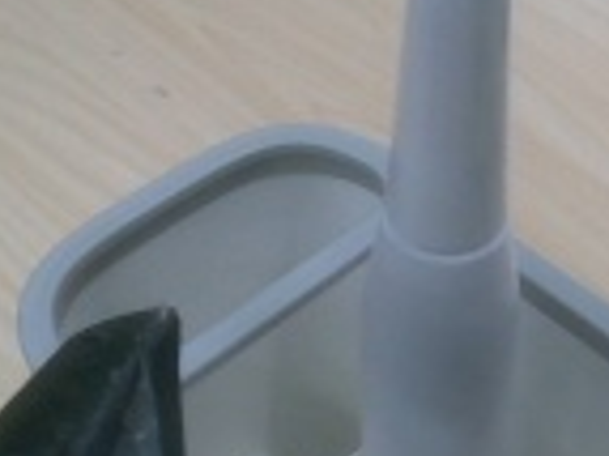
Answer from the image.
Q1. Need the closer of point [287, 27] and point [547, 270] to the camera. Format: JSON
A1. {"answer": "point [547, 270]"}

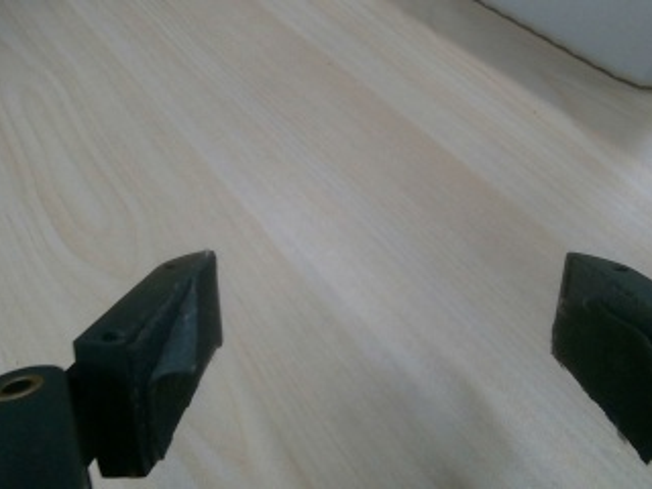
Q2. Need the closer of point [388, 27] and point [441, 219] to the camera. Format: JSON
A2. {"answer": "point [441, 219]"}

